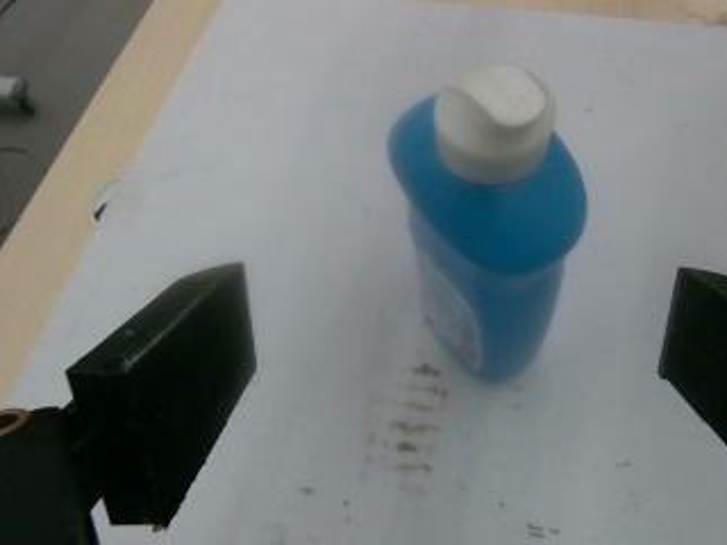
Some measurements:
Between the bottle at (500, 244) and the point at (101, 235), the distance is 33 cm.
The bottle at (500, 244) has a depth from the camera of 14 cm.
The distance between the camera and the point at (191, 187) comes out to 38 cm.
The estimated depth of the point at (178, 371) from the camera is 8 cm.
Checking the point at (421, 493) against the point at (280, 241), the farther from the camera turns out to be the point at (280, 241).
